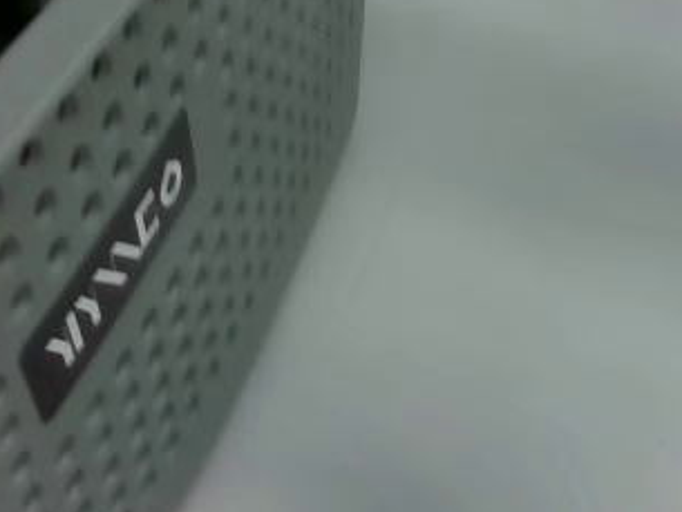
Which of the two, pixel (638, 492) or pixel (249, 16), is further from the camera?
Pixel (638, 492).
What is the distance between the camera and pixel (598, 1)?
0.453 meters.
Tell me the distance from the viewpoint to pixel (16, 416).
0.217 meters.
